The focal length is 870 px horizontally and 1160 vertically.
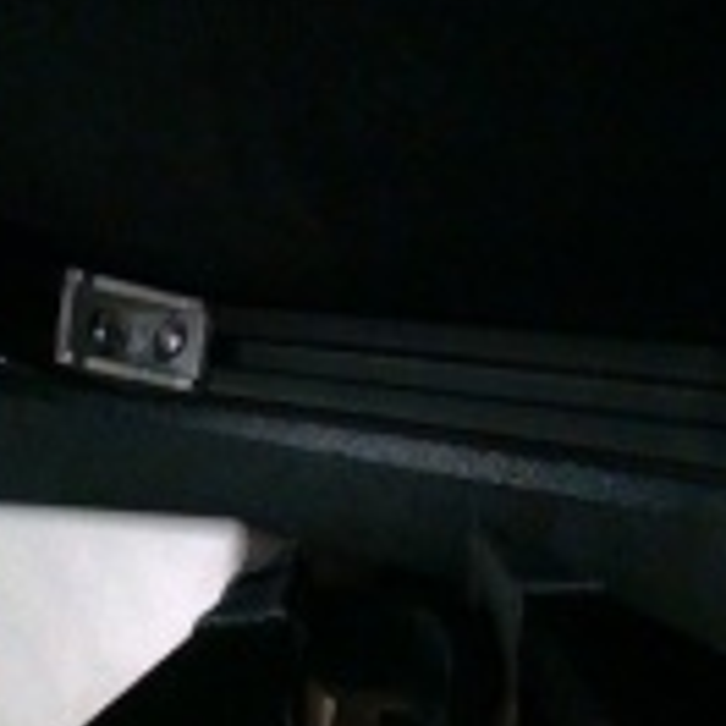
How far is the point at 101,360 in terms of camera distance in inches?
8.98

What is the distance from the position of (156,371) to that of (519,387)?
9.6cm

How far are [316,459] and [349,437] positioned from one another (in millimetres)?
11

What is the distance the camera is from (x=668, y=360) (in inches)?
7.31

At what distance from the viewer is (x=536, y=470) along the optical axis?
199 mm

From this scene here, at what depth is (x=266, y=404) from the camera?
23.2 cm

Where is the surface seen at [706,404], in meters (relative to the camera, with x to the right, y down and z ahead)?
(0.072, 0.007, 0.181)

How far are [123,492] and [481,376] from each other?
11.8cm

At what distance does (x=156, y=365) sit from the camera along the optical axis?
0.23m

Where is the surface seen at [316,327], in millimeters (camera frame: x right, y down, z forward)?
(-12, -7, 227)

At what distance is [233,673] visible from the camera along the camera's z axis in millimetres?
99

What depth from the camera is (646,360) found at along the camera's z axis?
188 millimetres

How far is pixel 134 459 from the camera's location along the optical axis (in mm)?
262

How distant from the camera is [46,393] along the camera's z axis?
0.29 m

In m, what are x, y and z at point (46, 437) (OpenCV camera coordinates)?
(-0.104, 0.018, 0.283)
